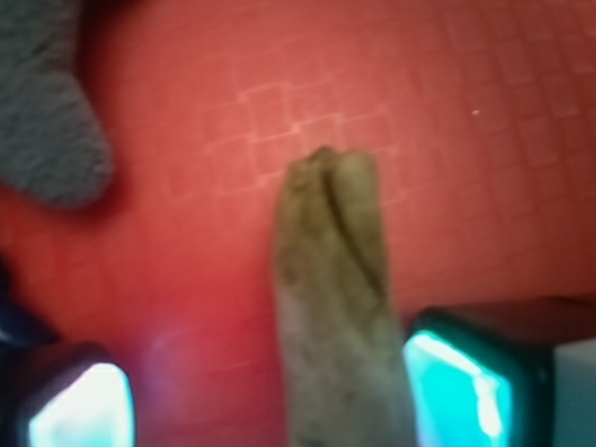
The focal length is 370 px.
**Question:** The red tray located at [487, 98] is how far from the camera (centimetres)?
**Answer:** 7.6 centimetres

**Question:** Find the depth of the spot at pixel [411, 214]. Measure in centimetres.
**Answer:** 7.2 centimetres

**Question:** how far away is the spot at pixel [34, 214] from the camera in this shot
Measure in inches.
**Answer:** 2.6 inches

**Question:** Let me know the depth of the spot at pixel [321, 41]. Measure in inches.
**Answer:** 2.9 inches

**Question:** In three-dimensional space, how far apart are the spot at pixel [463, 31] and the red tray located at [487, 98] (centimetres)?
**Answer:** 1.5 centimetres

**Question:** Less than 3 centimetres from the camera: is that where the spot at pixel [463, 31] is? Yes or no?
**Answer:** no

